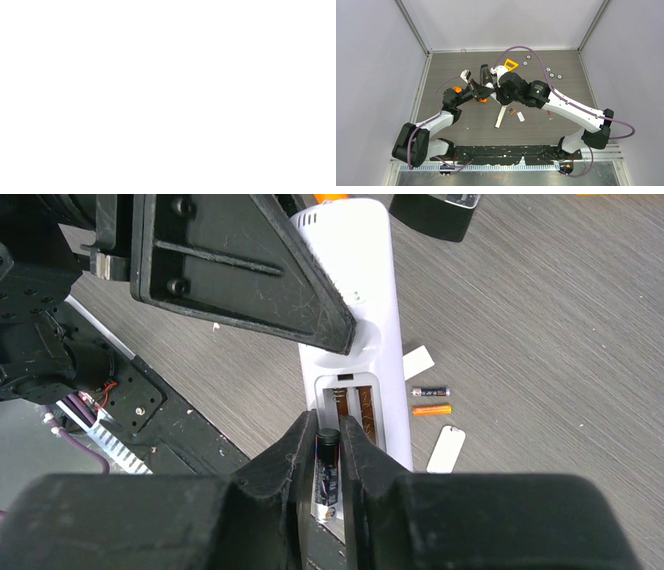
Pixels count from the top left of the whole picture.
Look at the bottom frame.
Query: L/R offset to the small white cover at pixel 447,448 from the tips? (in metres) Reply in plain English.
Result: Seen from the wrist camera, the small white cover at pixel 447,448 is offset from the fingertips by 0.135 m right.
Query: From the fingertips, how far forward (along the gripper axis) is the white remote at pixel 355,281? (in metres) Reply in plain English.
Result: The white remote at pixel 355,281 lies ahead of the gripper tips, along the gripper axis, by 0.032 m.
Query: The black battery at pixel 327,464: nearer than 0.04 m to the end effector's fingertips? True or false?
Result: True.
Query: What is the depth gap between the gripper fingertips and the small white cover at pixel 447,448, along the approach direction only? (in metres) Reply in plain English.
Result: To be level with the small white cover at pixel 447,448, the gripper must still advance 0.110 m.
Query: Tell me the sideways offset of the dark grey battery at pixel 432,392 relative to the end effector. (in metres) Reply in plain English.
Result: Relative to the jaws, the side-to-side position of the dark grey battery at pixel 432,392 is 0.115 m right.
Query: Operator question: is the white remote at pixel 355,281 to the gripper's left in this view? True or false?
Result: False.
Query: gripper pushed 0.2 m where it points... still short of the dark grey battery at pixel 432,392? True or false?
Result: False.
